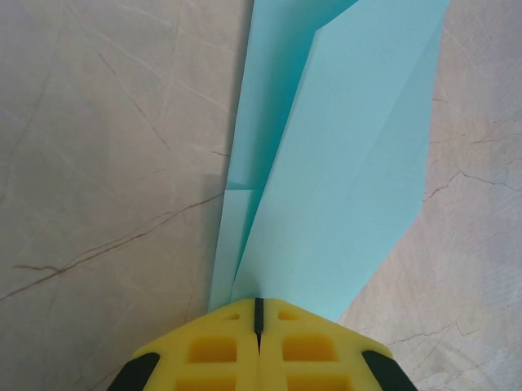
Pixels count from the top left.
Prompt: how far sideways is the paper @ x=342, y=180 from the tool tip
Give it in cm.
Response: 2.8 centimetres to the right

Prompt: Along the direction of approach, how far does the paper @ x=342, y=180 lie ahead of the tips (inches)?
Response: 1.2 inches

